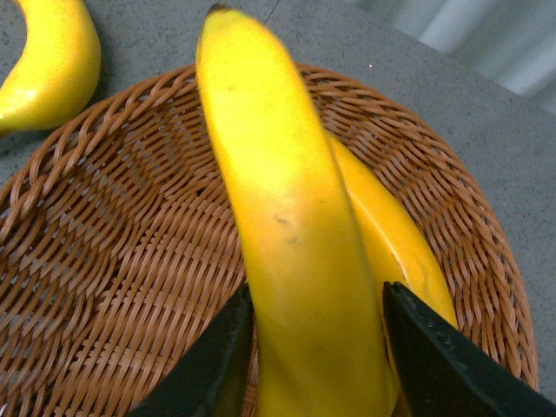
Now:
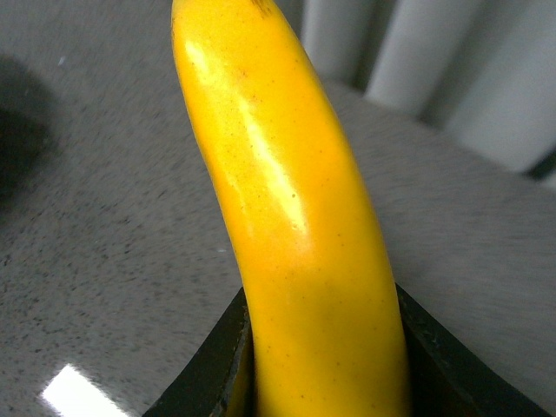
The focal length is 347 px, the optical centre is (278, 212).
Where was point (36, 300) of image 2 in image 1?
out of view
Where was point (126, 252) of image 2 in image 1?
out of view
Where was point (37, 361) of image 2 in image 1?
out of view
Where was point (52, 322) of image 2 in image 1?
out of view
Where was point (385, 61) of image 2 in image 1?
out of view
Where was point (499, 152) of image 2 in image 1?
out of view
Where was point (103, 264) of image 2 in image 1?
out of view
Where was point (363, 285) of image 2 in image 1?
moved
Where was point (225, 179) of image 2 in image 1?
moved
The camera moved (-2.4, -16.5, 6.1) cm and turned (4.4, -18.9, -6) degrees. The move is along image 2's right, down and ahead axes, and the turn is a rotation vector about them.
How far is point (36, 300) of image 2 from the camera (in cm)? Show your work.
Same point in image 1: out of view, so can't triangulate
Depth by eye ≈ 23.7 cm
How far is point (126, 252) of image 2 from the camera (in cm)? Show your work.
Same point in image 1: out of view, so can't triangulate
Depth by eye ≈ 25.3 cm
